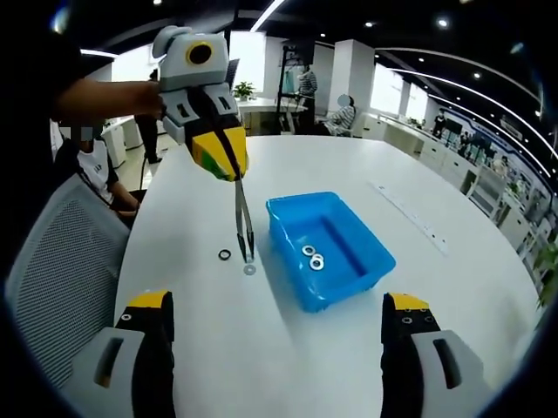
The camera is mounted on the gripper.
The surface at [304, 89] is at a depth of 1702 mm.
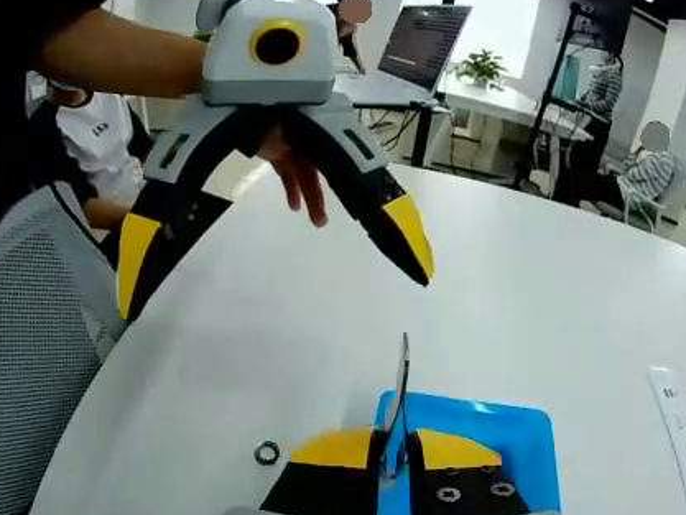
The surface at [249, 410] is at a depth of 246 mm.
